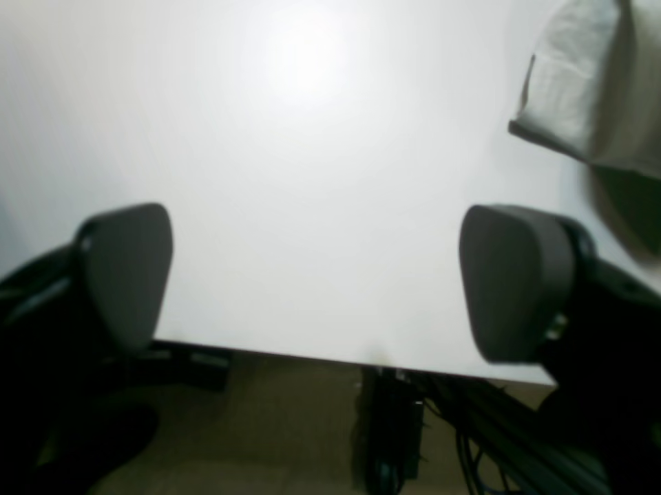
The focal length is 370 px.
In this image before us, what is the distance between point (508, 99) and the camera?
0.21 meters

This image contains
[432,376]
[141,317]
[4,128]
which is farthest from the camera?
[432,376]

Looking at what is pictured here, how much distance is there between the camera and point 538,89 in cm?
21.2

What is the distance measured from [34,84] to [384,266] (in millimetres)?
208

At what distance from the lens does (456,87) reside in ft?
0.69

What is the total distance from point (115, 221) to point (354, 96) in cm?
16.5

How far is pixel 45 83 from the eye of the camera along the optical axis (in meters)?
0.19

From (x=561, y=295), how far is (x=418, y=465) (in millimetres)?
1092

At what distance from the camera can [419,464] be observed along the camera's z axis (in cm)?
97.9

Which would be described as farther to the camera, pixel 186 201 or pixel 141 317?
pixel 186 201

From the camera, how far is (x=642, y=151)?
0.626 feet

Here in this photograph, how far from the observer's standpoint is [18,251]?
18.8 cm

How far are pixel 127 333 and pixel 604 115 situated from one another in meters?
0.25

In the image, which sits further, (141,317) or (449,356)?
(449,356)

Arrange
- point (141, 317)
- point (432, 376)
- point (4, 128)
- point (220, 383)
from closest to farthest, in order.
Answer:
point (141, 317), point (4, 128), point (432, 376), point (220, 383)

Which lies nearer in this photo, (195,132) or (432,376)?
(195,132)

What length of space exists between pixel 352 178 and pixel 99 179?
13.4 centimetres

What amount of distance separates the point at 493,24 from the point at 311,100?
0.11m

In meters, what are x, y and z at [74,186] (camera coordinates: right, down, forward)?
(-0.133, -0.032, 0.191)

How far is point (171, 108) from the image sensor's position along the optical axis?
196 millimetres

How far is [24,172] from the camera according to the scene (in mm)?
188

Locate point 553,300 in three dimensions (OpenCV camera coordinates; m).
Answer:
(0.038, 0.009, 0.065)

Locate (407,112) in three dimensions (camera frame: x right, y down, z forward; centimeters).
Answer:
(4.2, -7.5, 20.9)
